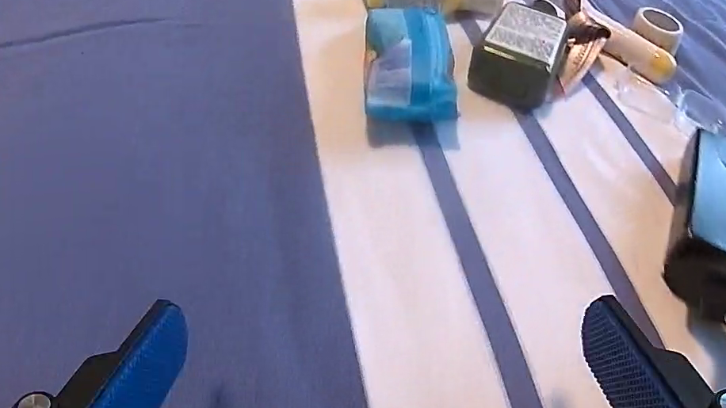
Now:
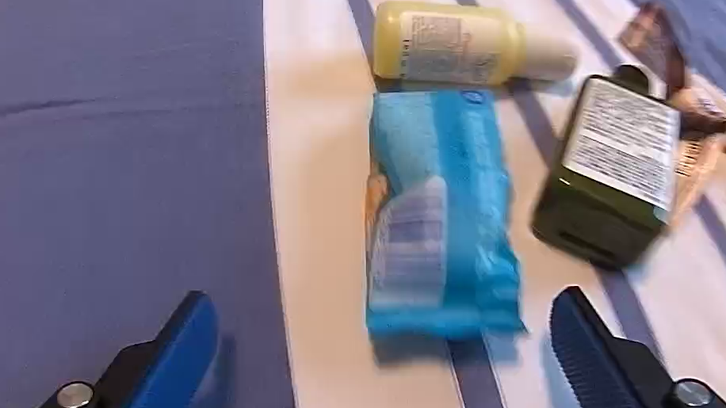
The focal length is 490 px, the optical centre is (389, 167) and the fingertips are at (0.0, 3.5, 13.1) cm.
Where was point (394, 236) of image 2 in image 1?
[381, 69]
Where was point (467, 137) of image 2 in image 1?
[425, 27]
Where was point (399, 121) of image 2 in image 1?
[383, 19]
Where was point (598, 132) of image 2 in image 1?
[508, 26]
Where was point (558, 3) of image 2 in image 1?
out of view
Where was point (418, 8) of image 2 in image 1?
out of view
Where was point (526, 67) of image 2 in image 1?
[468, 1]
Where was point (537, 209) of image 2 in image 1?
[470, 71]
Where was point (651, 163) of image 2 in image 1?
[544, 43]
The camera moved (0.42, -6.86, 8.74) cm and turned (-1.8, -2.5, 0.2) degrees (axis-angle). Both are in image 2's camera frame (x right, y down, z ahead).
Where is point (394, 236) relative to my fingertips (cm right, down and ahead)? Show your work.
In image 1: (381, 69)
Lens distortion: small
Corrected for the turn = (381, 69) rotated by (1.8, 2.5, -0.2) degrees = (402, 53)
Shift in y = 53 - 236 = -183 px
Pixels from centre = 53 - 167 = -114 px
Depth = (focal length × move down - pixels from centre × move ahead) / shift = (490 × (-6.86) - (-114) × 8.74) / (-183) = (-3361.4 - (-996.36)) / (-183) = -2365.04 / (-183) = 12.9 cm
Right of the camera = (x - centre x) × depth / focal length = (394 - 389) × 12.9 / 490 = 0.1 cm
Down from the camera = (y - centre y) × depth / focal length = (236 - 167) × 12.9 / 490 = 1.8 cm
From the fingertips = (right, down, depth) - fingertips = (0.1, 1.8, 12.9) - (0.0, 3.5, 13.1) = (0.1, -1.7, -0.2) cm
If I closed now, would that point be between the fingertips? maybe
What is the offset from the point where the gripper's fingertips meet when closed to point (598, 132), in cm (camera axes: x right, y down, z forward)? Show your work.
In image 1: (508, 26)
Lens distortion: too large to triangulate
Estimated depth ≈ 14.5 cm
Right of the camera ≈ 6.6 cm
Down from the camera ≈ -1.1 cm
From the fingertips = (right, down, depth) - fingertips = (6.6, -1.1, 14.5) - (0.0, 3.5, 13.1) = (6.6, -4.6, 1.4) cm
If I closed now, would that point be between the fingertips? no
